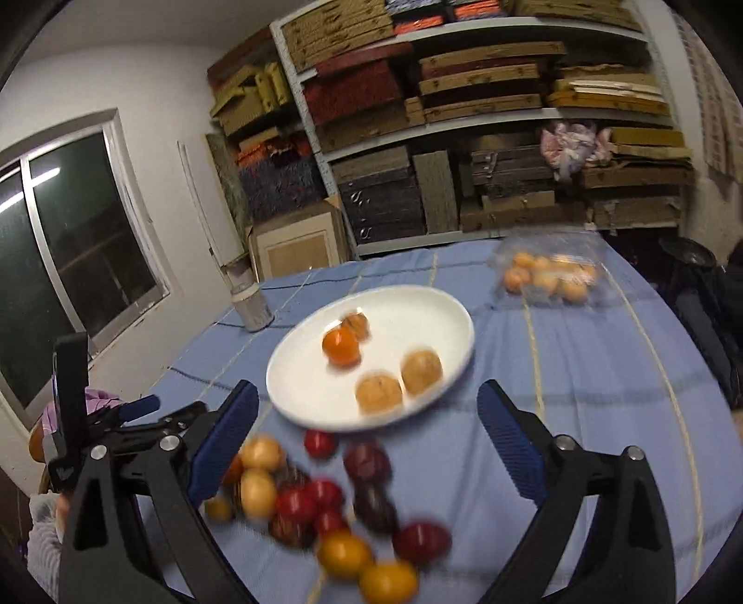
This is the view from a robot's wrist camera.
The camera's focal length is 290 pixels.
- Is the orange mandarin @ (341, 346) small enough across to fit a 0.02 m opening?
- no
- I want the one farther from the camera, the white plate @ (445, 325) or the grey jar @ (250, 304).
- the grey jar
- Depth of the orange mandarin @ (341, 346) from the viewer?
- 34.1 cm
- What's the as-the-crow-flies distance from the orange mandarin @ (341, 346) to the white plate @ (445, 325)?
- 13.2 cm
